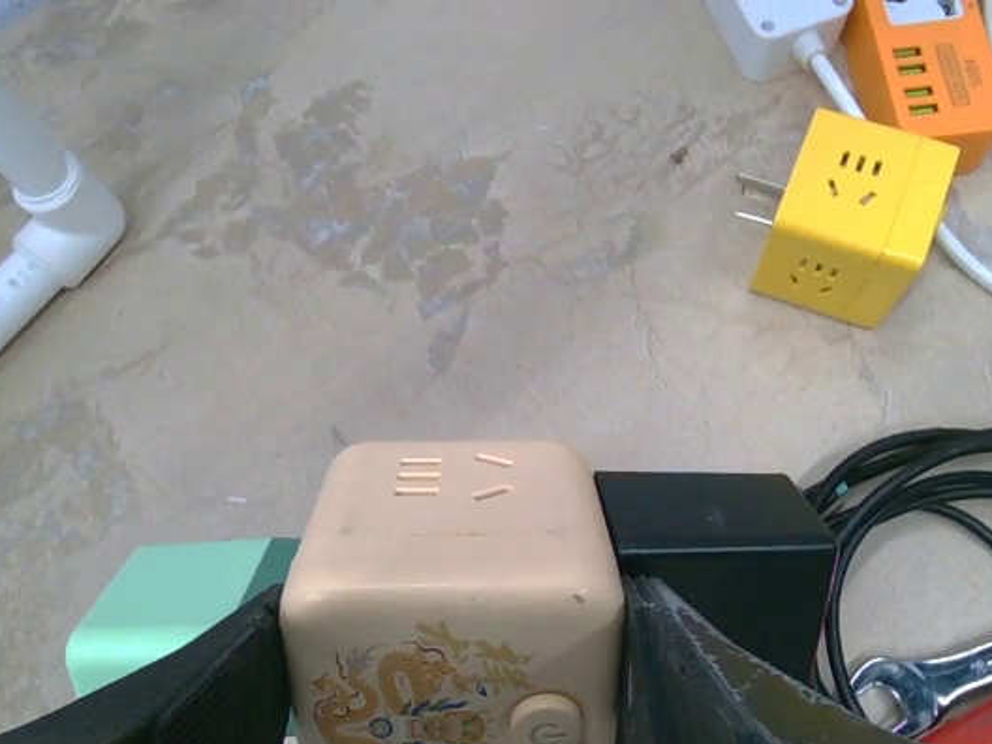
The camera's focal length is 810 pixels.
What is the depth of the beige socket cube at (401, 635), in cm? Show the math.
True size: about 5.3 cm
Opposite edges: (284, 638), (621, 631)
Size in the image = sqrt((621 - 284)^2 + (638 - 631)^2) = 337 px
Depth = focal length * true size / size in the image = 810 * 5.3 / 337 = 12.7 cm
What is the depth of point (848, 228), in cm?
30.8
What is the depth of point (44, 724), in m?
0.085
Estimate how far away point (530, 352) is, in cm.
37.0
